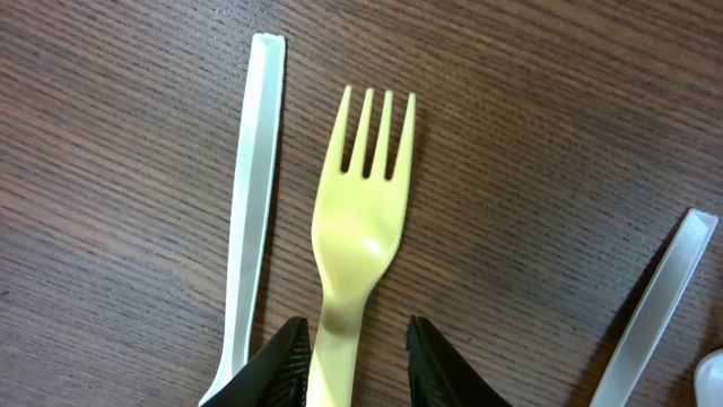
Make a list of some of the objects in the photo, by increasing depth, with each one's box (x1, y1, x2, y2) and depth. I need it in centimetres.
1. white plastic utensil: [199, 34, 286, 406], 10.4 cm
2. yellow plastic fork: [306, 86, 416, 407], 10.6 cm
3. white plastic utensil: [590, 209, 718, 407], 10.8 cm

